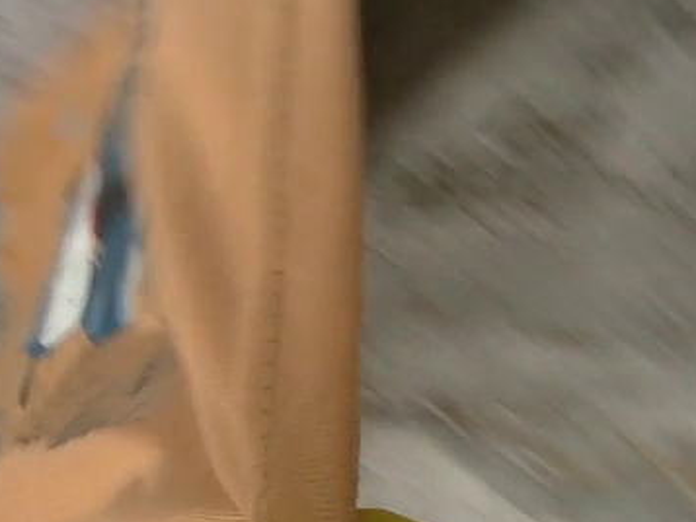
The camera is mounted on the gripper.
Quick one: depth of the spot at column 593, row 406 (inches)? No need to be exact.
11 inches
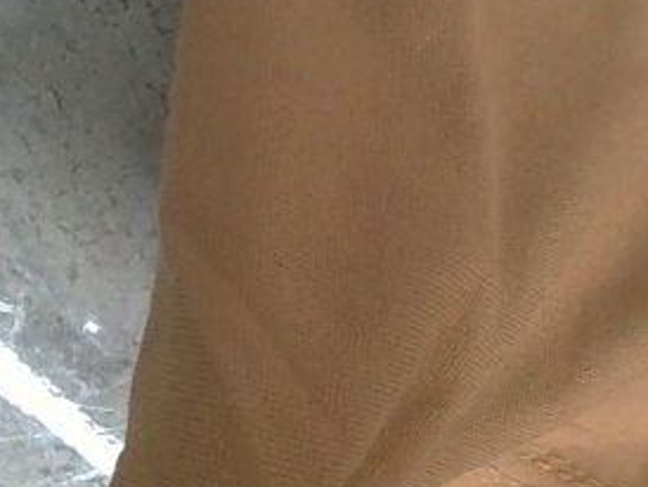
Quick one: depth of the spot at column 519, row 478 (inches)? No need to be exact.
6 inches
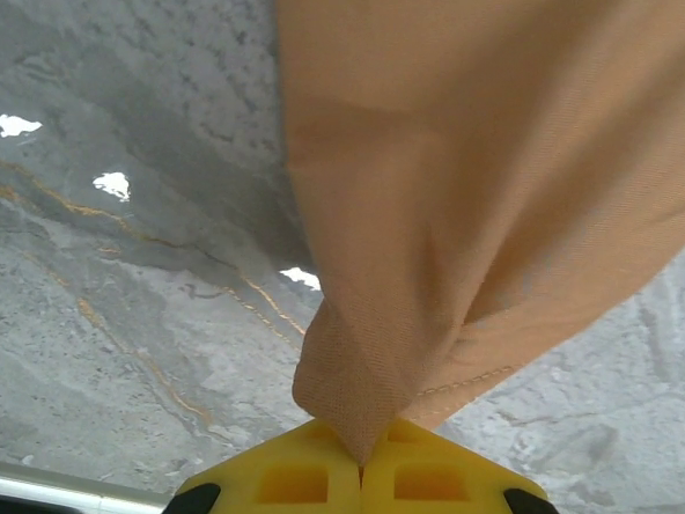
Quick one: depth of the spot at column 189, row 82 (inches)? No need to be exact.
4 inches
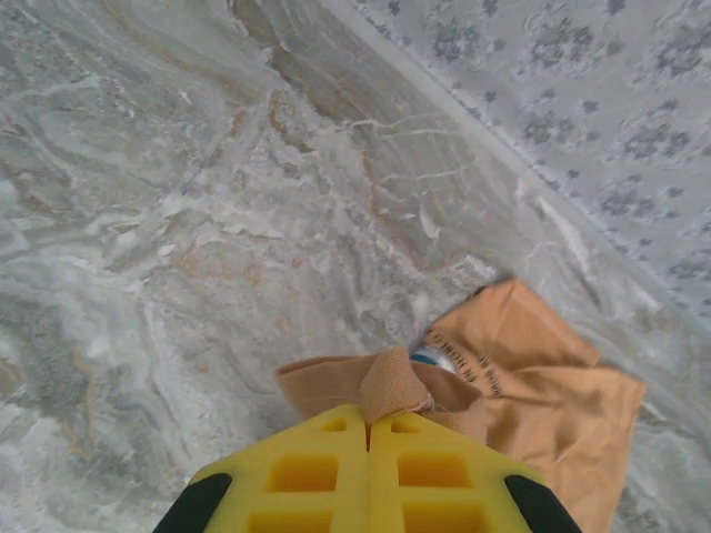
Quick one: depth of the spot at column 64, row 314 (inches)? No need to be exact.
11 inches
